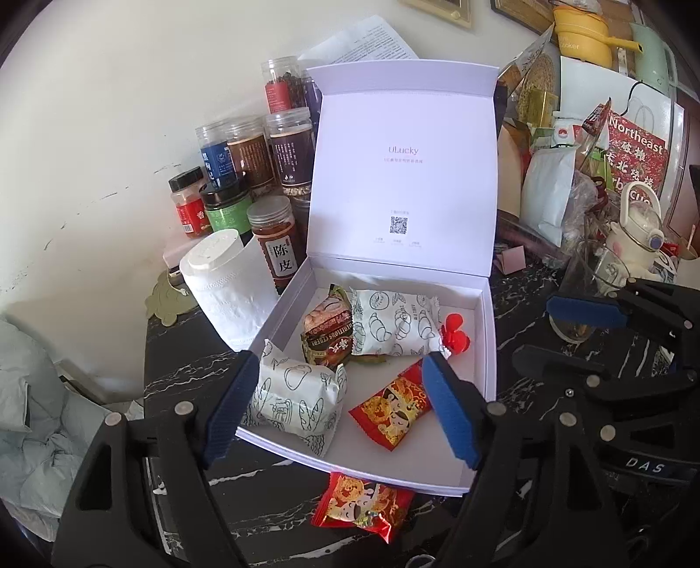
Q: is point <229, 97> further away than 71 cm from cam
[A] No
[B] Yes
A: [A]
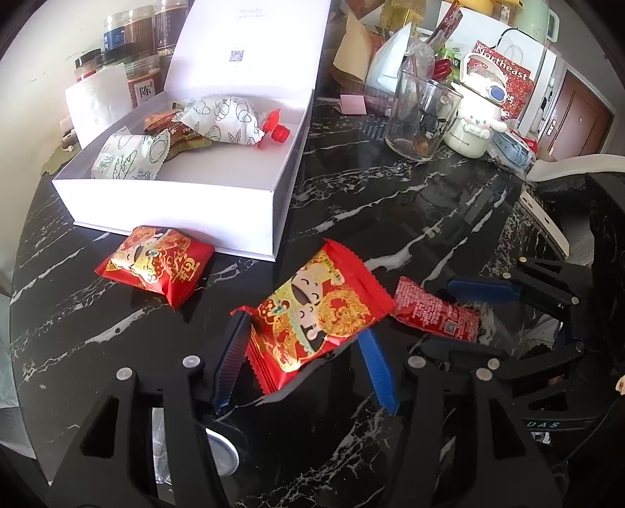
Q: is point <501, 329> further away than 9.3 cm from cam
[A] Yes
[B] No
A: [A]
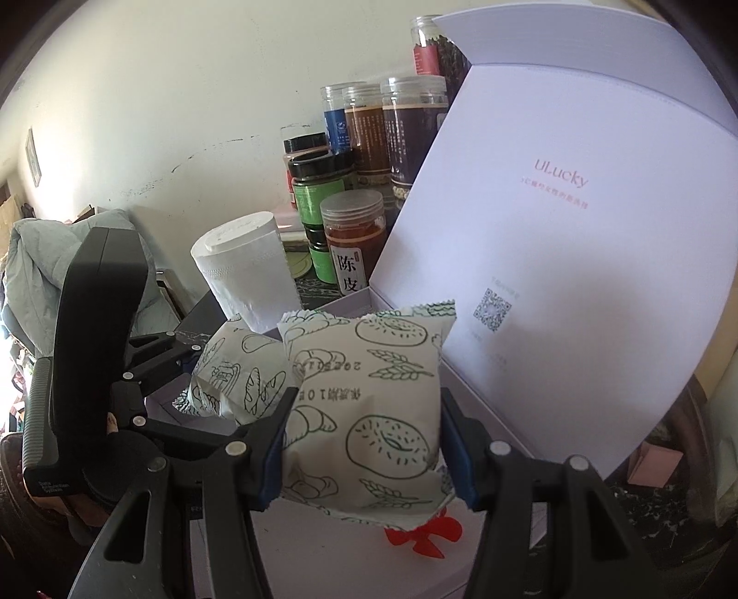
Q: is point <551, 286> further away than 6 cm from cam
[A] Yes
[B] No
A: [A]
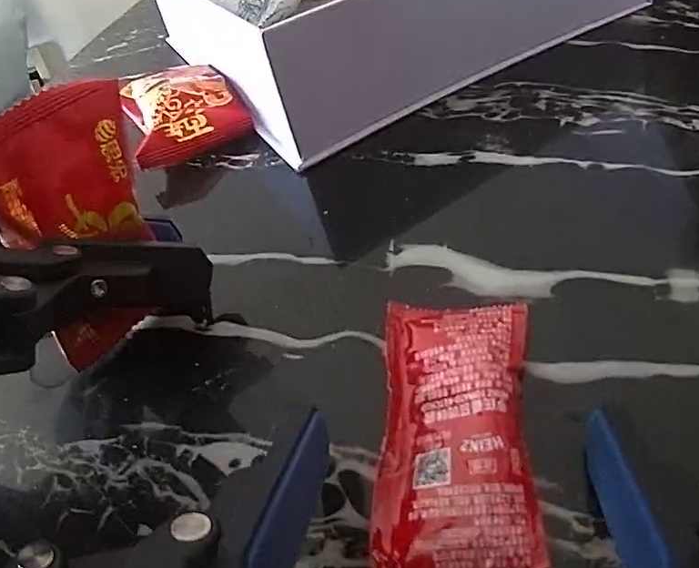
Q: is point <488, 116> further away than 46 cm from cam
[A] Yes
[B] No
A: [B]
